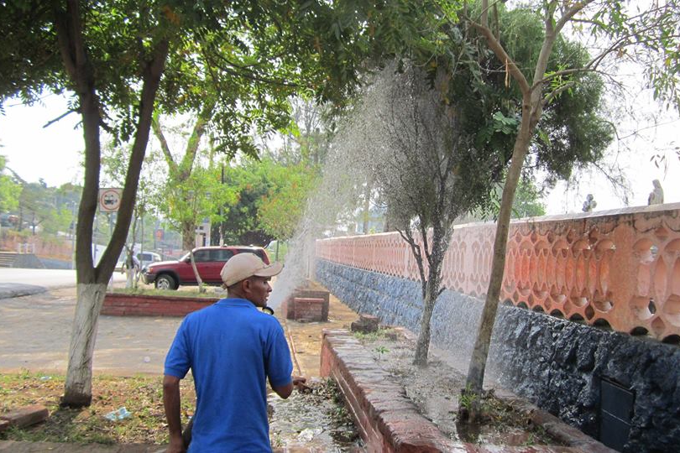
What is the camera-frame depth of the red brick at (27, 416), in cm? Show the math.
Edges: (3, 420), (46, 406)
True size across the line of sight ~ 35.9 cm
Size in pixels = sqrt((46 - 3)**2 + (420 - 406)**2) = 45 px
Focal length ~ 620 px
Distance from the camera = focal length * true size / size in pixels = 620 * 35.9 / 45 = 494.6 cm
